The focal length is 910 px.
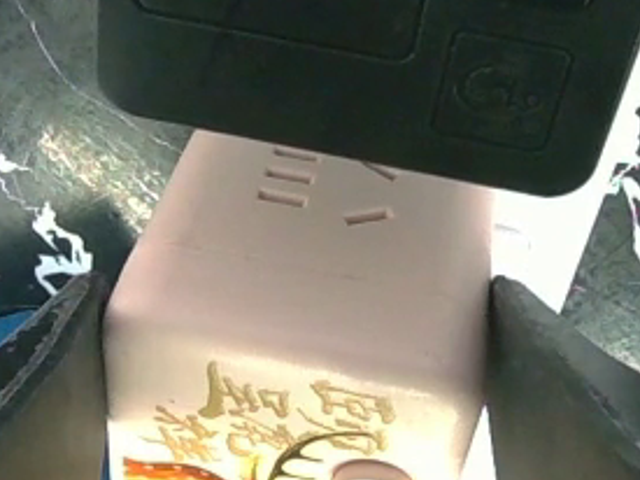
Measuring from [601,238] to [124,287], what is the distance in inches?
5.03

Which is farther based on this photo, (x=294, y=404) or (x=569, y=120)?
(x=294, y=404)

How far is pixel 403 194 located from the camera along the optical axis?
14.3cm

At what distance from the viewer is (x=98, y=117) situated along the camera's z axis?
0.713ft

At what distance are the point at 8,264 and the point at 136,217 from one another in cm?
4.4

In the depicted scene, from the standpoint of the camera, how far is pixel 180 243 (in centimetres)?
13.4

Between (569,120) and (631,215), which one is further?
(631,215)

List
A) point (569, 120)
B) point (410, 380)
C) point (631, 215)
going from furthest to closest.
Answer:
point (631, 215) → point (410, 380) → point (569, 120)

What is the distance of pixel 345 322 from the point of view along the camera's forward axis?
12.7 centimetres

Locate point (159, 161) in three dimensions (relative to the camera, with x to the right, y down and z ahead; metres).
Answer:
(-0.039, -0.019, 0.222)

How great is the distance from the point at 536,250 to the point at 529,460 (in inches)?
4.16

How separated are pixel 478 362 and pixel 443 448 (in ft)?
0.043

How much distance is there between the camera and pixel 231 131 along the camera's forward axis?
10.6cm

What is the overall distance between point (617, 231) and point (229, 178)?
0.110 m

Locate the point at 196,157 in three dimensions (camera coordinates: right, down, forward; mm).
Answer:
(-20, -14, 148)

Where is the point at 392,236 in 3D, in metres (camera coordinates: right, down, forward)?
(0.011, -0.001, 0.138)

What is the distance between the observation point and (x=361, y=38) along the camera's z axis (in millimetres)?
97

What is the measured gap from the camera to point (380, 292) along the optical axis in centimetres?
13.1

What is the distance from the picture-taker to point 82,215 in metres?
0.236

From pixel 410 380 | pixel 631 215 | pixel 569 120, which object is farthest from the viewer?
pixel 631 215

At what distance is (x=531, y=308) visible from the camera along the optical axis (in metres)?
0.129

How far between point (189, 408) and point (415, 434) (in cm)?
3.2

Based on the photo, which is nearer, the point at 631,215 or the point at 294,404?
the point at 294,404
